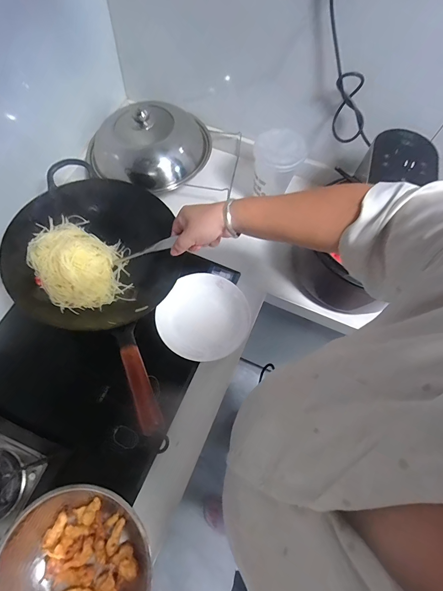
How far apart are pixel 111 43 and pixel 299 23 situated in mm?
495

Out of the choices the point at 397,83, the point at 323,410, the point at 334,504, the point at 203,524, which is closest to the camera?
the point at 334,504

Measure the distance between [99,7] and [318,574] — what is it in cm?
112.8

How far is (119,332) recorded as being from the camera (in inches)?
20.48

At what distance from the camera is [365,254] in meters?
0.403

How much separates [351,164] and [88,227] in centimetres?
67.5

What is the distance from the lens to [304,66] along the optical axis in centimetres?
74.5

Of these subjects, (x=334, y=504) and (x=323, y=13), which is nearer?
(x=334, y=504)

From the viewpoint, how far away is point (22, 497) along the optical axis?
1.730ft

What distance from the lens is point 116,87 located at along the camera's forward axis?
0.923 metres

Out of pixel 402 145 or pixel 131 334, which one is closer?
pixel 131 334

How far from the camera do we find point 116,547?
488mm

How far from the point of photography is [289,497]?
266mm

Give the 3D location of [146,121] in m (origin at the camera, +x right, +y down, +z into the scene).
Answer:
(-0.189, -0.427, 0.785)

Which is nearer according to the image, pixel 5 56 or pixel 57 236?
pixel 57 236

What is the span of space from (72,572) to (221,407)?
3.309ft

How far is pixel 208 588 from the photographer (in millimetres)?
1134

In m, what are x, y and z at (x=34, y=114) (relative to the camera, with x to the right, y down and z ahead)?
(-0.514, -0.491, 0.846)

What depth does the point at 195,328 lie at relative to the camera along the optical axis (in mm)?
673

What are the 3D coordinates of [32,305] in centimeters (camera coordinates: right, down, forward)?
(-33.2, 2.0, 51.7)

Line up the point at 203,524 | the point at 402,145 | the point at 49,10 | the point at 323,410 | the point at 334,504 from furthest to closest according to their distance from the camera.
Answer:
the point at 203,524 > the point at 49,10 > the point at 402,145 > the point at 323,410 > the point at 334,504

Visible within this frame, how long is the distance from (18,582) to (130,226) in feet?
2.191

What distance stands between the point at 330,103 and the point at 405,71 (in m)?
0.240
